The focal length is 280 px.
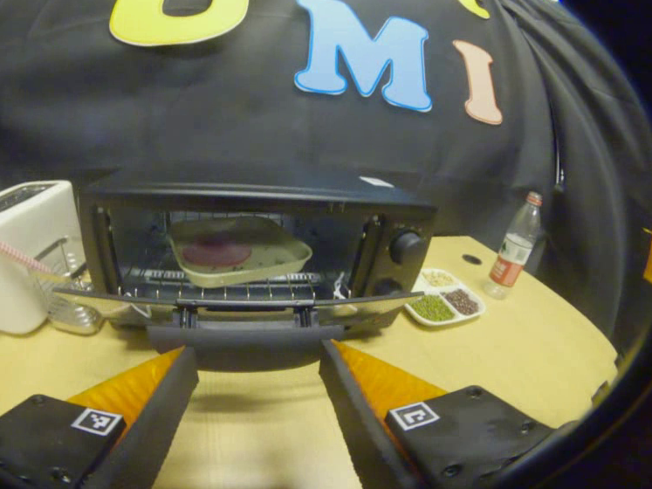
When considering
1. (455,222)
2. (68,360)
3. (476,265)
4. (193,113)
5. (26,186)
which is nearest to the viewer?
(68,360)

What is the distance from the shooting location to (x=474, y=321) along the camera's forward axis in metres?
0.441

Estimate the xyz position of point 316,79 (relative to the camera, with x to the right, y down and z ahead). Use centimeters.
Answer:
(0.4, -40.7, 51.5)

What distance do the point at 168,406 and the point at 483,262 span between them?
78.9cm

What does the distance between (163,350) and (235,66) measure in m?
0.582

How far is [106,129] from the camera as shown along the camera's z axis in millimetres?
384

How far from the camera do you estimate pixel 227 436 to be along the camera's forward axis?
7.68 inches

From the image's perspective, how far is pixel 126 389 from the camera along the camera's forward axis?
0.255 ft

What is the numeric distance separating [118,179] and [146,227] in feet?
0.458

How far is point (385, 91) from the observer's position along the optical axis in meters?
0.581

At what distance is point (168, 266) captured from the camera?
0.348 m

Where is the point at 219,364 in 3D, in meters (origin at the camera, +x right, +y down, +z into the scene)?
(-0.057, 0.082, 0.141)

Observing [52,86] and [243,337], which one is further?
[52,86]

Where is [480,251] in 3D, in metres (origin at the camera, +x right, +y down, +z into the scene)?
(0.480, 0.031, 0.761)

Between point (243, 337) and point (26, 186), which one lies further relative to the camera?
point (26, 186)

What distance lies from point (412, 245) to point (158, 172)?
29.6cm

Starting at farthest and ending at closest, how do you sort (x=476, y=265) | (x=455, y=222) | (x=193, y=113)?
(x=455, y=222)
(x=476, y=265)
(x=193, y=113)

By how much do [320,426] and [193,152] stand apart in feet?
1.869

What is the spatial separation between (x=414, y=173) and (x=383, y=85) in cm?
26.6

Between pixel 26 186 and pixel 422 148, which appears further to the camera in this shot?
pixel 422 148

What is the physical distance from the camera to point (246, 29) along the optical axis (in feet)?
1.333

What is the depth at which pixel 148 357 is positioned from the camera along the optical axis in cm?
25.7

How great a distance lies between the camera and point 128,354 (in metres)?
0.248
